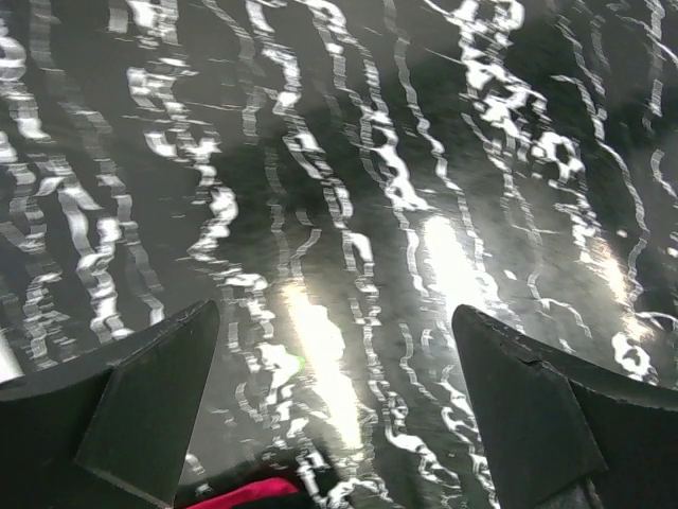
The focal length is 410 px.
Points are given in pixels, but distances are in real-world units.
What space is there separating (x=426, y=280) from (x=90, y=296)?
1.004 ft

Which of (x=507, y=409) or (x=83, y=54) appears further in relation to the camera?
(x=83, y=54)

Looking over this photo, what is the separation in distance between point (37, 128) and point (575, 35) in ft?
1.53

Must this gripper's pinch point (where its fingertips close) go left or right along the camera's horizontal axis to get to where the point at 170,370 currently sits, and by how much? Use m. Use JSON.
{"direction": "left", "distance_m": 0.043}

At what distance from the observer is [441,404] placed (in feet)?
1.25

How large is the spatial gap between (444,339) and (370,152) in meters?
0.18

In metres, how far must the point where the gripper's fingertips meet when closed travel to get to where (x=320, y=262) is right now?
0.22

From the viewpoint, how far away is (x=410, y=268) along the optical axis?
366 mm

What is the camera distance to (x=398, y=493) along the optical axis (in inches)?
15.48

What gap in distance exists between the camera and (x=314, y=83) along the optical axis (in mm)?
348

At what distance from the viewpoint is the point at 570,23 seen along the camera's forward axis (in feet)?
1.11

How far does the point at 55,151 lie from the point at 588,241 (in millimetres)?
476

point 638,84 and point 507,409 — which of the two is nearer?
point 507,409

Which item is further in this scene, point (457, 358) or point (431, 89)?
point (457, 358)

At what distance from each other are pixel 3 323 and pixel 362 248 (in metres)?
0.34

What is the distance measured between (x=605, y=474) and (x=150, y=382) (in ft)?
0.30

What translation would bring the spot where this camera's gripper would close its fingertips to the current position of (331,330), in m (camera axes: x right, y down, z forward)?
(-0.007, 0.046, 0.225)

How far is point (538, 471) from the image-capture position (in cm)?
8.7

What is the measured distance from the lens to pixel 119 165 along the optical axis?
36.1 centimetres

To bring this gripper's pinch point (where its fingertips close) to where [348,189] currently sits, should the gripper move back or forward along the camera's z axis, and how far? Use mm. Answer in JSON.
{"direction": "forward", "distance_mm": 209}

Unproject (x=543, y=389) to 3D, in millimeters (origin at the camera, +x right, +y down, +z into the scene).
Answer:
(42, 27, 86)

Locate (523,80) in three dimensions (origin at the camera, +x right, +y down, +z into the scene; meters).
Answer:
(0.154, -0.150, 0.344)

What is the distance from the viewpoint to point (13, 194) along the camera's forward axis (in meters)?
0.37

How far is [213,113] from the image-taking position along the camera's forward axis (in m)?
0.35

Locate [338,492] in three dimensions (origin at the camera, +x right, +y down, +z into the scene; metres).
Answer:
(-0.002, 0.225, 0.394)
